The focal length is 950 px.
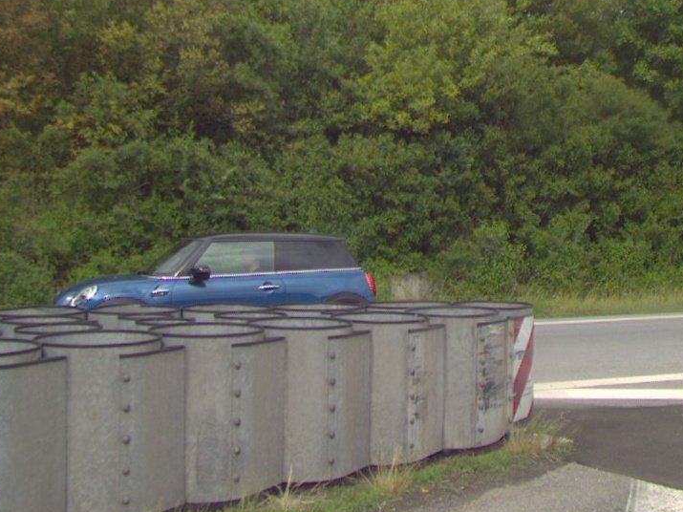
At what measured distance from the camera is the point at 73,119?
725 inches

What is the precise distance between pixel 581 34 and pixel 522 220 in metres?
4.93

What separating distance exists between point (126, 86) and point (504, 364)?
11.7 metres

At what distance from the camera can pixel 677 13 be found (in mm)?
23804

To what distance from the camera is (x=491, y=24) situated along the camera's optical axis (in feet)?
68.6

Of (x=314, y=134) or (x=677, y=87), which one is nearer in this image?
(x=314, y=134)

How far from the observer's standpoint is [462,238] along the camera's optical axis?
19644 mm

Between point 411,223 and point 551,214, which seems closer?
point 411,223

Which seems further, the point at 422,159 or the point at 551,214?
the point at 551,214

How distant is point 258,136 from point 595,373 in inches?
489

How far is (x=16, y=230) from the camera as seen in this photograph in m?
17.7

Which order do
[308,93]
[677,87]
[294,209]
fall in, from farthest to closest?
[677,87] → [308,93] → [294,209]

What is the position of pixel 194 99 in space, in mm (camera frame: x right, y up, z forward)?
(-3700, 3777, 23670)

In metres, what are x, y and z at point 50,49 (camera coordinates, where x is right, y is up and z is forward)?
(-6.28, 4.30, 20.25)

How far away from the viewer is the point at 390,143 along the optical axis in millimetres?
19615

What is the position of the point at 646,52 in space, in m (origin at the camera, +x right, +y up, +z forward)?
(7.76, 5.01, 23.98)

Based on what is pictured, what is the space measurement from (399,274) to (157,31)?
6973 millimetres

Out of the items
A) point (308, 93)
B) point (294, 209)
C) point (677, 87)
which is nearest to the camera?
point (294, 209)

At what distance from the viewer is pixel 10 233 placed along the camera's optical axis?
57.3 feet

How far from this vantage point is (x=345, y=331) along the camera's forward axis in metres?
5.17

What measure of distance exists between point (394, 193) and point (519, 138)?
10.3 feet

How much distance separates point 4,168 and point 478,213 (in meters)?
10.1

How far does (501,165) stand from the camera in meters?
20.5
